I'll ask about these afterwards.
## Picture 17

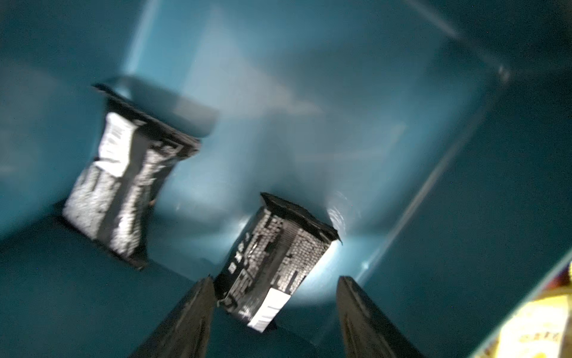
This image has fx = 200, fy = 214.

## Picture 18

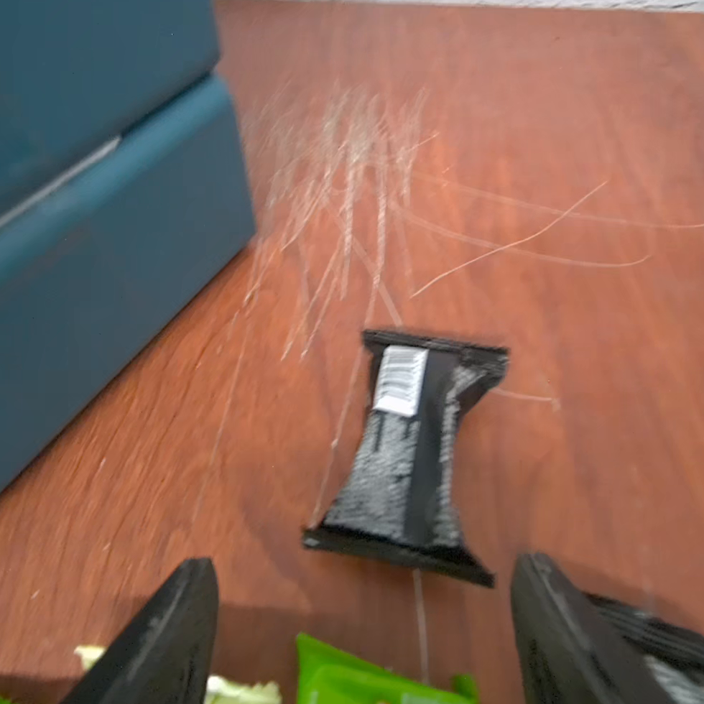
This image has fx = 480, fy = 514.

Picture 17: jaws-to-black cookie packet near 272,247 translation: 0.00 meters to the left / 0.01 meters up / 0.02 meters forward
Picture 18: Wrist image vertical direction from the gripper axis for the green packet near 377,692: down
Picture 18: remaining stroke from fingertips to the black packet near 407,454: 0.04 meters
